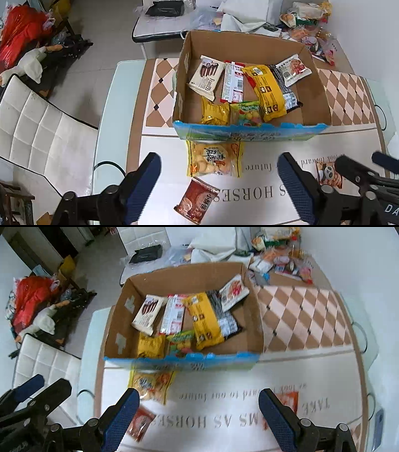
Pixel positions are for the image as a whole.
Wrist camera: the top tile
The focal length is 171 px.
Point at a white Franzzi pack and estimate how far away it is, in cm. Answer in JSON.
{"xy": [206, 80], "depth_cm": 40.0}
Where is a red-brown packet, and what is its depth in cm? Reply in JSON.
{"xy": [196, 201], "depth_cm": 30.9}
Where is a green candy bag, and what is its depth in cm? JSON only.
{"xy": [247, 112], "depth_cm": 37.7}
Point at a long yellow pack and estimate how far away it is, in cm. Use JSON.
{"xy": [265, 93], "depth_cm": 39.0}
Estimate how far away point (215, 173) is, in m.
0.344
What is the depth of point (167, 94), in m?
0.419
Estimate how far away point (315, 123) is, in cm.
35.8
